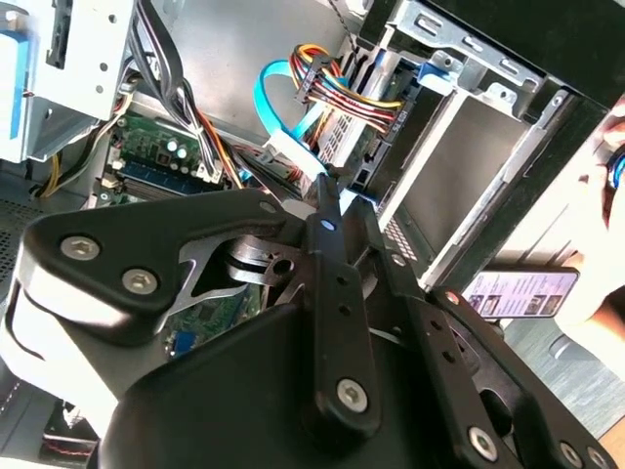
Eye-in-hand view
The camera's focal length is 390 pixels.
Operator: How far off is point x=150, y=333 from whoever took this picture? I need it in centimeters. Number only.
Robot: 7.0
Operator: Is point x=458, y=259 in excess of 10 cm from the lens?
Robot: yes
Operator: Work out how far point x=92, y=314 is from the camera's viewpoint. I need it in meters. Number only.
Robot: 0.066
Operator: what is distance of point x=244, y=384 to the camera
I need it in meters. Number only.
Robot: 0.066
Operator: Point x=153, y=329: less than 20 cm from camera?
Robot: yes
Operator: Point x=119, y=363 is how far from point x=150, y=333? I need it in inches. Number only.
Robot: 0.3
